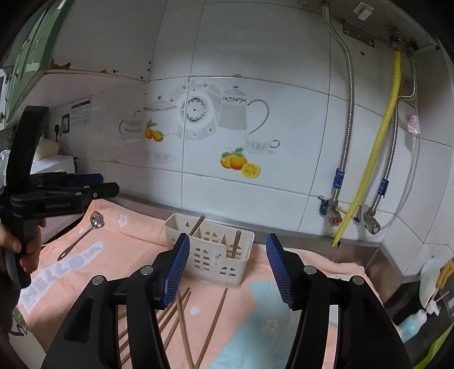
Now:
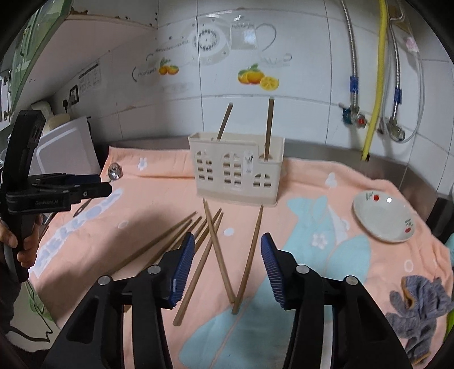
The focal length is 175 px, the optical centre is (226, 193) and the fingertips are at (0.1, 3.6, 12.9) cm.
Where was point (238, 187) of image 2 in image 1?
[206, 272]
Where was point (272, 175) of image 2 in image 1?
[237, 269]
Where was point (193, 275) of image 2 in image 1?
[164, 343]
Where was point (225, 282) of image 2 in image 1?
[187, 354]
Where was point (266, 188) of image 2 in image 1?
[231, 276]
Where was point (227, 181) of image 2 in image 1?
[197, 266]
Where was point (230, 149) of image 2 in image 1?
[201, 245]
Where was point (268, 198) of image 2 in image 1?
[233, 283]
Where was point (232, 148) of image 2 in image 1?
[203, 245]
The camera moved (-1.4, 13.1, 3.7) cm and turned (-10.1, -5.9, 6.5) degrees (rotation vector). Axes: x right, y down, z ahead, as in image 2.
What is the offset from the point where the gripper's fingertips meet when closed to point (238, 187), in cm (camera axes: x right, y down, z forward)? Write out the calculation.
In image 1: (206, 272)
Lens distortion: too large to triangulate
Estimated depth: about 37.0 cm
Right of the camera = (x - centre x) * depth / focal length = (238 - 226) * 37.0 / 175 = 2.5 cm
Down from the camera = (y - centre y) * depth / focal length = (187 - 193) * 37.0 / 175 = -1.3 cm
From the fingertips = (right, down, depth) - fingertips = (2.5, -1.3, 37.0) - (0.1, 3.6, 12.9) = (2.4, -4.9, 24.1) cm
If I closed now, would that point be between the fingertips? no
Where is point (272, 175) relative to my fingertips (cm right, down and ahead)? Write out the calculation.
In image 1: (237, 269)
Lens distortion: too large to triangulate
Estimated depth: about 33.7 cm
Right of the camera: about 9.1 cm
Down from the camera: about -3.6 cm
From the fingertips = (right, down, depth) - fingertips = (9.1, -3.6, 33.7) - (0.1, 3.6, 12.9) = (9.0, -7.2, 20.8) cm
If I closed now, would that point be between the fingertips? no
